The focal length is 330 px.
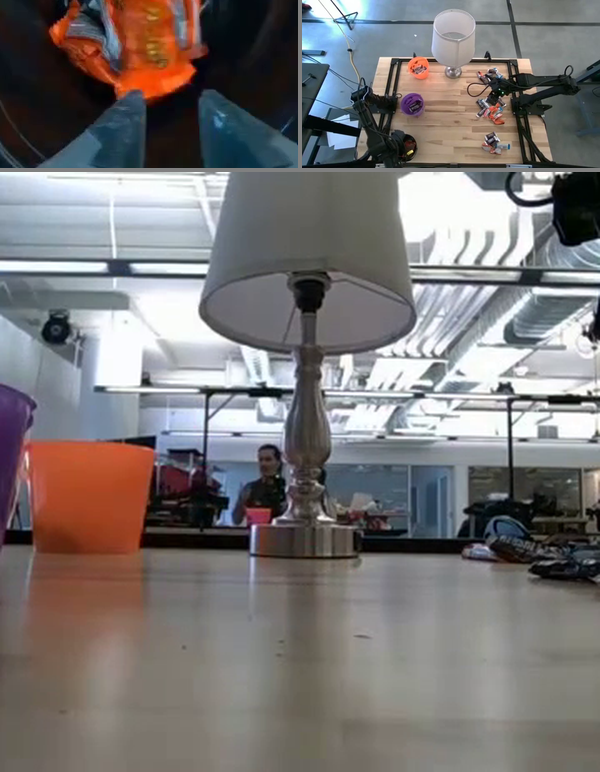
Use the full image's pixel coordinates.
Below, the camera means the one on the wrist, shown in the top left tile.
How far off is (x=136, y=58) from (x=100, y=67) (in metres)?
0.024

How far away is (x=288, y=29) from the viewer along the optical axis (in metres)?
0.154

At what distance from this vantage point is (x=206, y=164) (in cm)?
9.9

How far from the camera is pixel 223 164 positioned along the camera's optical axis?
85mm

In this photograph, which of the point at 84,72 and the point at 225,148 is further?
the point at 84,72

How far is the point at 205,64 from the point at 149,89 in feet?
0.131

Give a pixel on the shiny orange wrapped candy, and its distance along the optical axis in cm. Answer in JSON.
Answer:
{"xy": [147, 20], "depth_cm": 18.9}

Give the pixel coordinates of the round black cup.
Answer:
(1, 16)

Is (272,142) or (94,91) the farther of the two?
(94,91)

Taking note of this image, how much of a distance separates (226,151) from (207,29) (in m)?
0.137

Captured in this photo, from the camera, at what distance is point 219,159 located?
8.7 centimetres

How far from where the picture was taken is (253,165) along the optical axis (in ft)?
0.223

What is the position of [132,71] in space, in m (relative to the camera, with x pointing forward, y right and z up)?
(0.195, -0.010, 0.008)

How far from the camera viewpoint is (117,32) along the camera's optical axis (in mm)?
192

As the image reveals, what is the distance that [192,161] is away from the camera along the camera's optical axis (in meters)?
0.176

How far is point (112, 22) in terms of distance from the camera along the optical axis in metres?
0.191

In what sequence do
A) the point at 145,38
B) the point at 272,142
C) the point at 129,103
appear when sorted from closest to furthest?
the point at 272,142 < the point at 129,103 < the point at 145,38

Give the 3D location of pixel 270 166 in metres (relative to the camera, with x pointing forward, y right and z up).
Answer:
(0.063, 0.022, -0.015)
